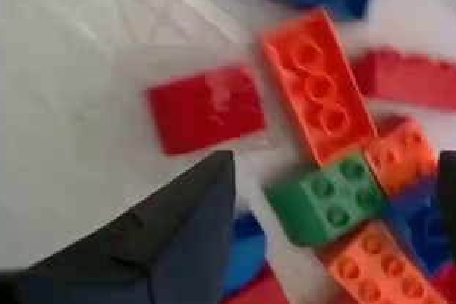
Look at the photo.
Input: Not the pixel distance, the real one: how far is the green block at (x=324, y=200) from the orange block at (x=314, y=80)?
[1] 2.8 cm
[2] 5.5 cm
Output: 2
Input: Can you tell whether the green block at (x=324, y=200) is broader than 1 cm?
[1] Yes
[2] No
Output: 1
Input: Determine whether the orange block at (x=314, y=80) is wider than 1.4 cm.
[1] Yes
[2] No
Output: 1
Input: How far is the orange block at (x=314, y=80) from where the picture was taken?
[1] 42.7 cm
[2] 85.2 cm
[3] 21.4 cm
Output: 3
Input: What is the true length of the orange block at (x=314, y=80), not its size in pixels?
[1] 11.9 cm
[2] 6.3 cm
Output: 2
